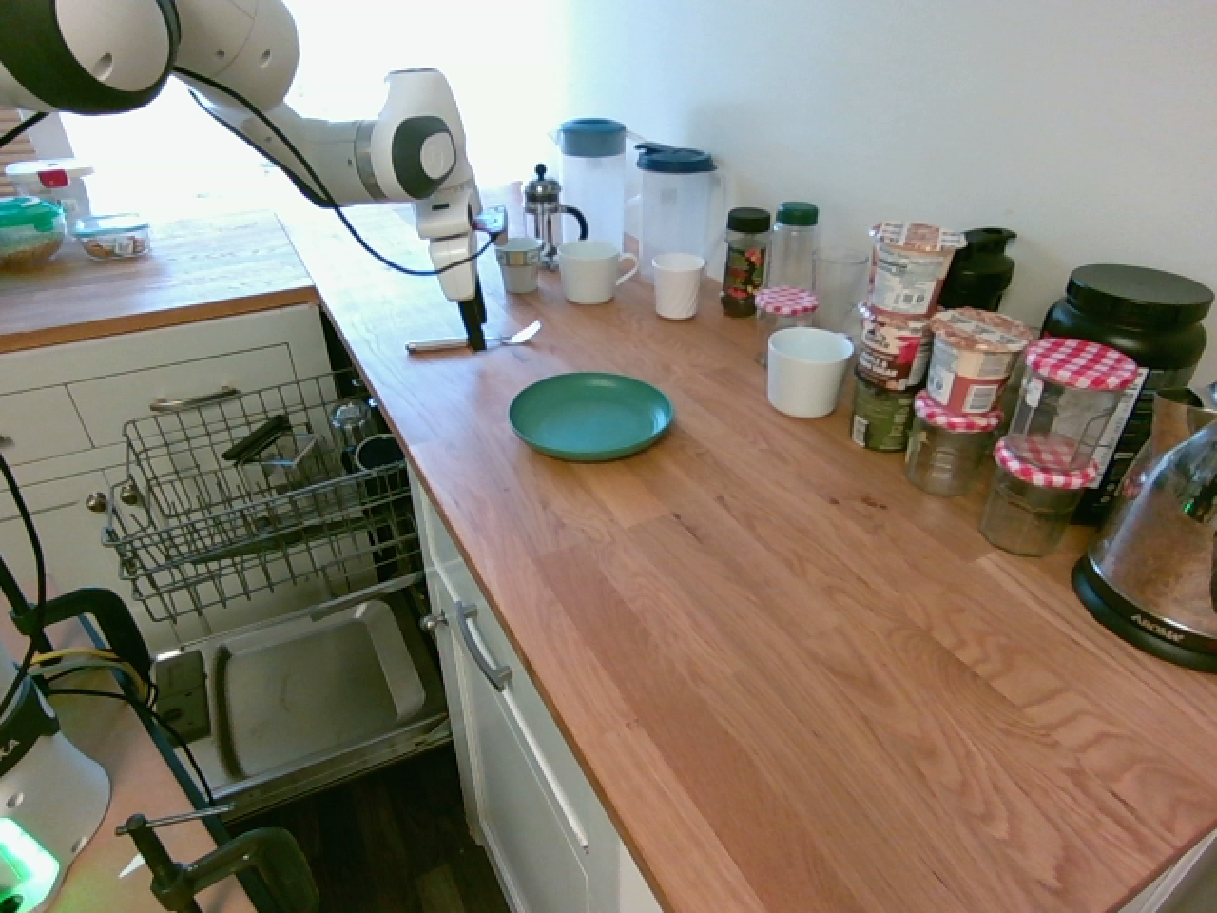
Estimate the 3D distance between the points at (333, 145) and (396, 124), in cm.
7.9
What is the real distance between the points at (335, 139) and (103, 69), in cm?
38.6
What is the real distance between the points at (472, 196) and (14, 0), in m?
0.541
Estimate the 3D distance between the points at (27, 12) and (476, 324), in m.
0.604
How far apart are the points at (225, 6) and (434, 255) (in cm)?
36.3
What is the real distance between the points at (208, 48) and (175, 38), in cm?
9.6
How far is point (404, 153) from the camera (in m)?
0.788
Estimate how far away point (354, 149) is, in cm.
79.8
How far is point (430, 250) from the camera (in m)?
0.891
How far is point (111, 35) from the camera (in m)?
0.432
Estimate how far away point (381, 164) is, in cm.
79.3
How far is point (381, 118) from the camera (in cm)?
79.6
